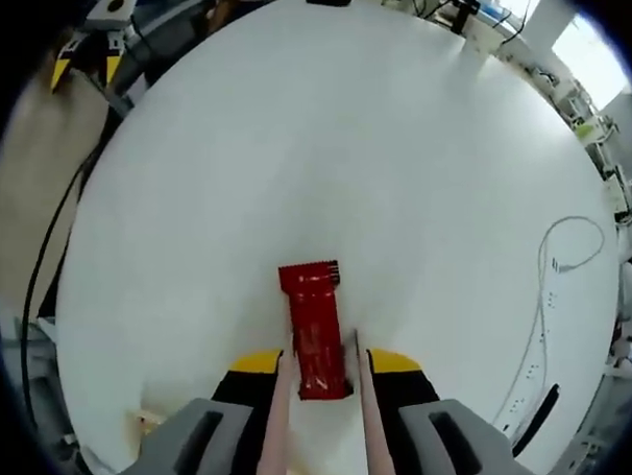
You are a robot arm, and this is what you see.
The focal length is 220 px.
Prompt: Depth of the red packet at column 313, row 329 from the viewer, in millimetres?
Response: 122

Prompt: Need depth of the white bench at column 333, row 146 from the camera. In millimetres, please.
Response: 166

Prompt: Compute the depth of the point at column 300, row 258 in camera coordinates. In millimetres, please.
Response: 147

Prompt: The white bench at column 333, row 146 and the red packet at column 313, row 329: distance, in millimetres?
Response: 135

Prompt: How far away does the point at column 185, row 349 sit from the point where this was shot, in millimetres?
Response: 131

Prompt: I need to know: is the point at column 368, row 394 nearer the camera than the point at column 466, row 336 is? Return a boolean.
Response: true

Prompt: What depth does the camera see the point at column 151, row 294 at, in millimetres?
Response: 141

